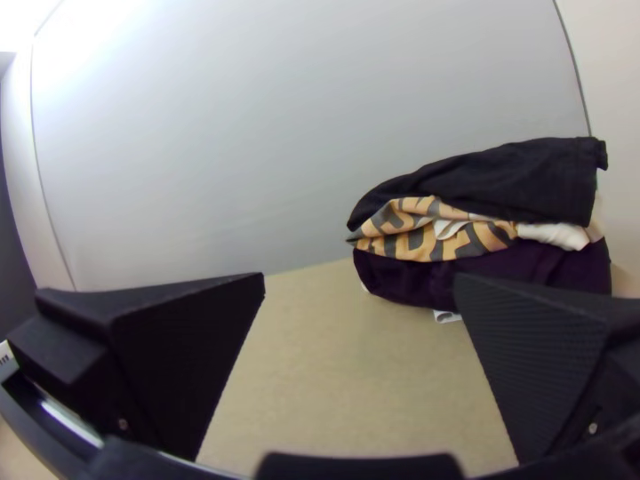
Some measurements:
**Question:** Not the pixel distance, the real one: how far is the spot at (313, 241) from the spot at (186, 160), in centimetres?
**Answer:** 38.4 cm

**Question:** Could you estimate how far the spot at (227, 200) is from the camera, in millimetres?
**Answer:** 722 mm

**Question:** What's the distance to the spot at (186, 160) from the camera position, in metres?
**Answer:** 0.710 m

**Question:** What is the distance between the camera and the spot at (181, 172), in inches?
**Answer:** 28.4 in

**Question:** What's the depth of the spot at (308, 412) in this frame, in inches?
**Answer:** 9.8 in

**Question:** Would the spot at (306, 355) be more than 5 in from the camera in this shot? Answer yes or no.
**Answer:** Yes

